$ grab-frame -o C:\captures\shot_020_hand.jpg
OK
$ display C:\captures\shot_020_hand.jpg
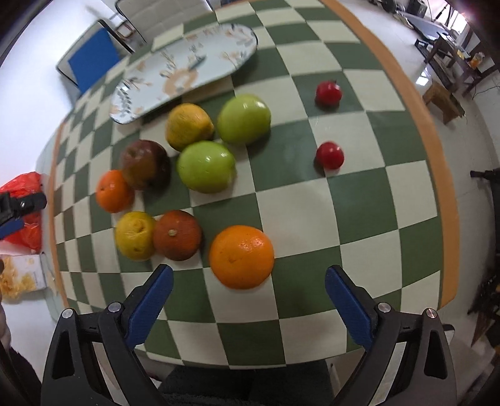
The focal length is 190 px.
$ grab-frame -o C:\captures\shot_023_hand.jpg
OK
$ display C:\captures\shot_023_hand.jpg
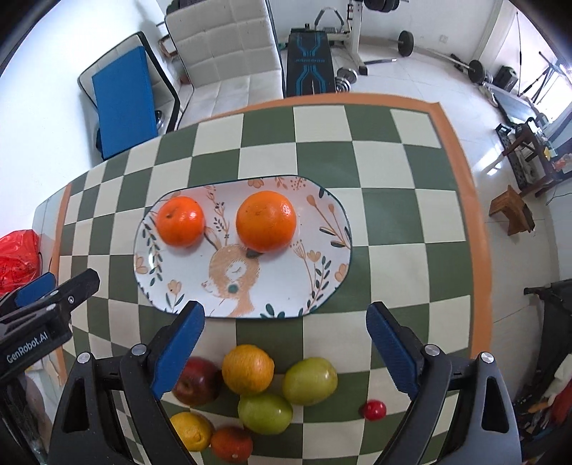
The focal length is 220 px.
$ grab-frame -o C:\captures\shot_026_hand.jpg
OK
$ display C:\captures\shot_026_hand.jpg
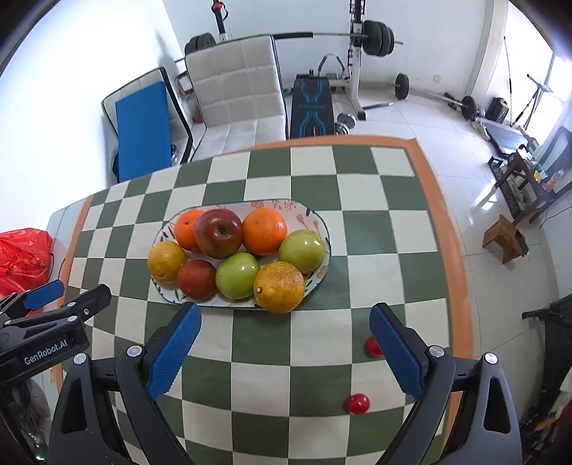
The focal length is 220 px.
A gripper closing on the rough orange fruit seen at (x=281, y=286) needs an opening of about 55 millimetres.
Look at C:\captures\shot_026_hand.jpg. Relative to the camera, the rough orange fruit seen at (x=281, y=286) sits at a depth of 220 millimetres.
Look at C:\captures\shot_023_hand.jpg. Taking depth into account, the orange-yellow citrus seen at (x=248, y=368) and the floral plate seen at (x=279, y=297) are 84 millimetres apart.
